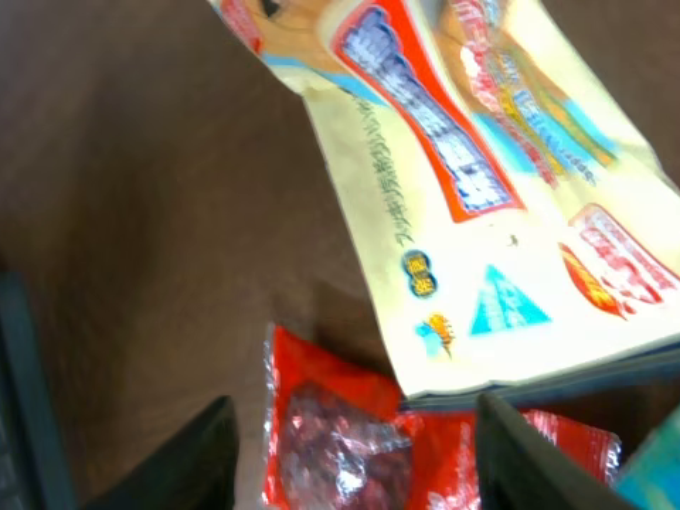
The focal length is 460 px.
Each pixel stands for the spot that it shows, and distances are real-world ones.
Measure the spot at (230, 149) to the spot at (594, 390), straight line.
about 22.2 cm
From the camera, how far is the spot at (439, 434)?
about 18.8 cm
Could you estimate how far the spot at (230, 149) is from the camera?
about 27.2 cm
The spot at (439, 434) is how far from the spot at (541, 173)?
about 11.1 cm
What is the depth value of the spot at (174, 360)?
about 33.2 cm
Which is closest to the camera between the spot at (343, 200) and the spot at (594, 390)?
the spot at (594, 390)
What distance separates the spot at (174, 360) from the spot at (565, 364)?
about 26.5 cm
